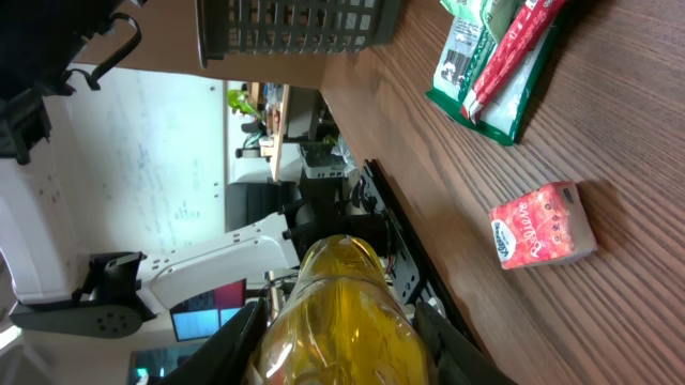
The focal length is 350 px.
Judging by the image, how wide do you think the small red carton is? 72 mm or so.
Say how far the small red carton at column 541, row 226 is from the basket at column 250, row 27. Around 405 mm, point to point.
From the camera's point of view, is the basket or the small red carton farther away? That's the basket.
